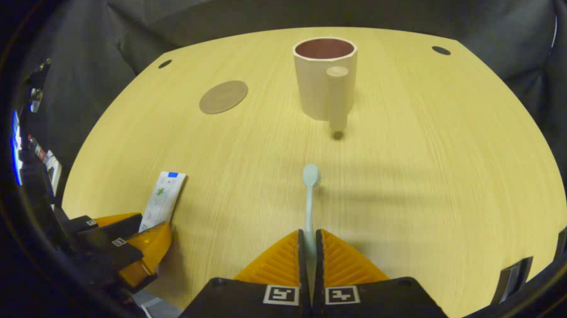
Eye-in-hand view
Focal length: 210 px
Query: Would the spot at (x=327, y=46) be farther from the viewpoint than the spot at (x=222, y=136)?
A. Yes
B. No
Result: B
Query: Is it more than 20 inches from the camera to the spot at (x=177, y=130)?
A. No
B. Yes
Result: A
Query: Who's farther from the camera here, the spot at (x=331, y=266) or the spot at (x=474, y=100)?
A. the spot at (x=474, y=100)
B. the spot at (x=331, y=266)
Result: A
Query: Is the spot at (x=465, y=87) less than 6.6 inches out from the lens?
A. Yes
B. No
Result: B
